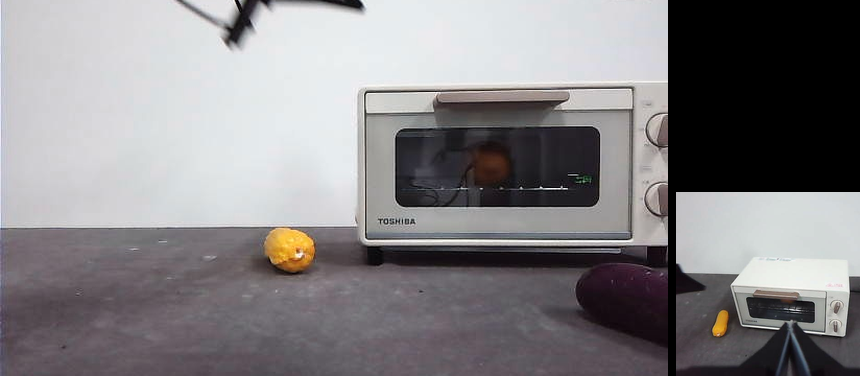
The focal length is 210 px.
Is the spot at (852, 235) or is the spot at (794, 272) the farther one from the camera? the spot at (852, 235)
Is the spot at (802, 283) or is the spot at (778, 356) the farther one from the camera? the spot at (802, 283)
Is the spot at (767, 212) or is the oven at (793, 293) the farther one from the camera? the spot at (767, 212)
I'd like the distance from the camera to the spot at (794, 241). 97.2 centimeters
